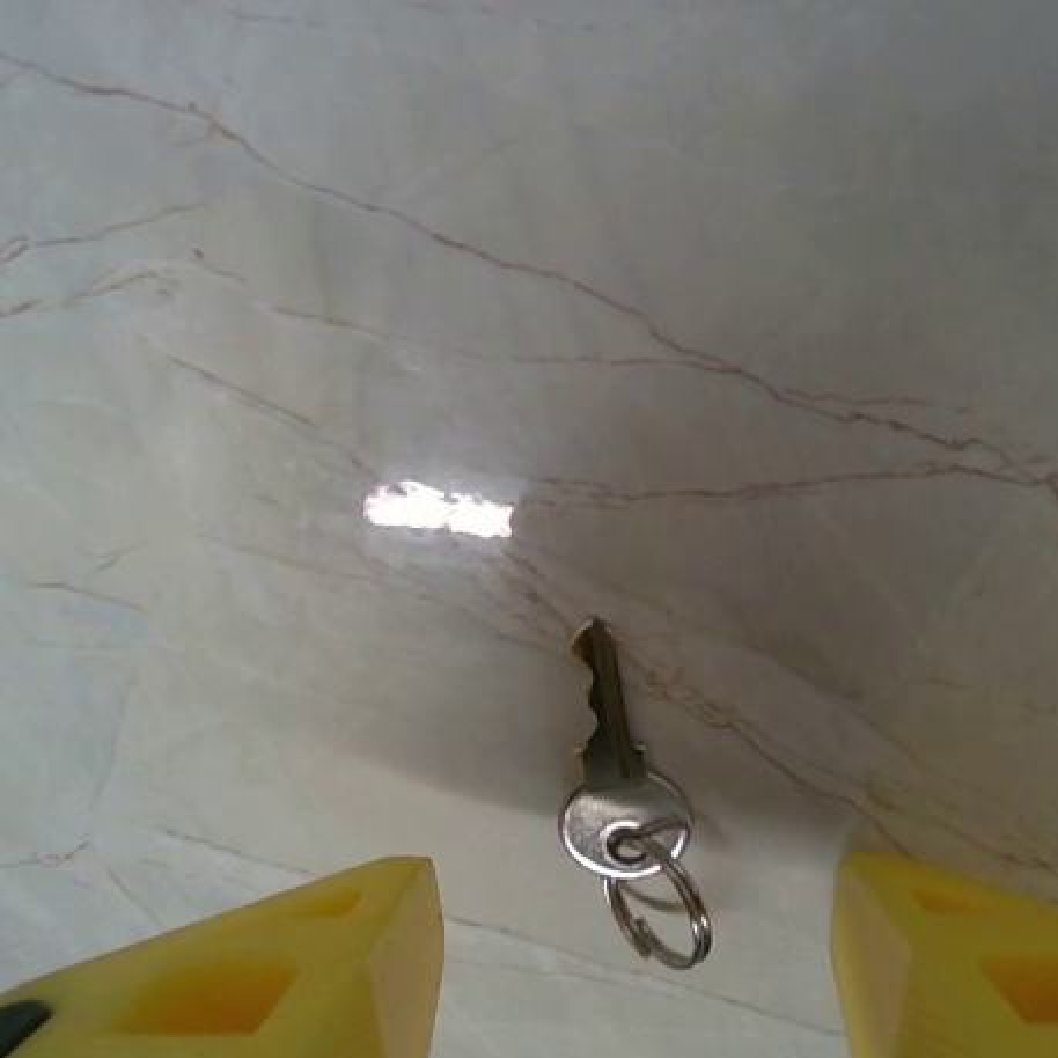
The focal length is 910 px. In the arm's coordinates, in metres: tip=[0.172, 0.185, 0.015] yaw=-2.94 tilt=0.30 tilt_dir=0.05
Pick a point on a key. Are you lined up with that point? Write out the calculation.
Key: at (610, 746)
Going straight down, the gripper lands at: (653, 851)
Gap right in the picture ≈ -0.004 m
Gap up in the picture ≈ 0.013 m
Picture right, in the arm's axes = (cos(yaw), sin(yaw)) = (cos(-2.94), sin(-2.94)) = (-0.980, -0.200)
Picture up, in the arm's axes = (-sin(yaw), cos(yaw)) = (0.200, -0.980)
Move = gap right × picture right + gap up × picture up = -0.004 × (-0.980, -0.200) + 0.013 × (0.200, -0.980) = (0.007, -0.012) m
Goal = tip + move = (0.172, 0.185) + (0.007, -0.012) = (0.179, 0.173) m
Distance to move = √(0.007² + (-0.012)²) = 0.014 m
Lined up (within 0.02 m)? 0.014 < 0.02, so yes
